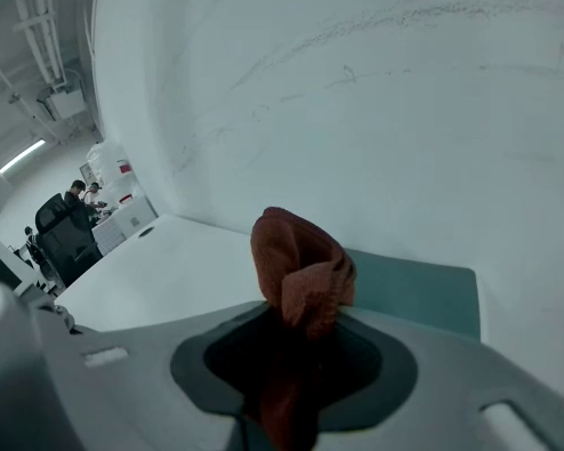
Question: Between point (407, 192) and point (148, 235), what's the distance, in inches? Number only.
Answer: 26.7

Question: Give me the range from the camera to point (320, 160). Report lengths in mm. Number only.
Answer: 150

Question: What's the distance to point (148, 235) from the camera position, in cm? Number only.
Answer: 50.7

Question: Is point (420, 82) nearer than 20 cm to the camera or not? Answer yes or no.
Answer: Yes

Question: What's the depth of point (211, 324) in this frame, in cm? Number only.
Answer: 7.0

